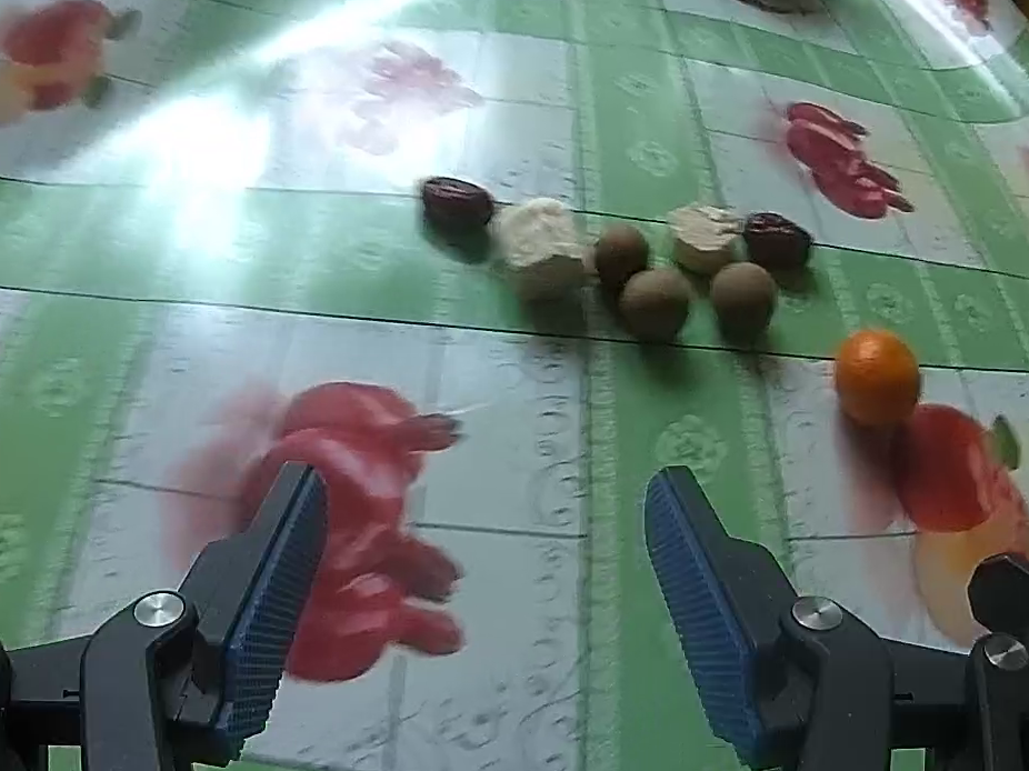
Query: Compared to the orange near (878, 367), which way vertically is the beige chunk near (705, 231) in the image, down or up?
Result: Up
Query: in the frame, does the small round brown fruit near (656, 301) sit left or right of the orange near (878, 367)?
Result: Left
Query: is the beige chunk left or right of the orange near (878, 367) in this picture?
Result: Left
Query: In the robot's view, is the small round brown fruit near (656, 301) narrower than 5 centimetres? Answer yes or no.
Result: Yes
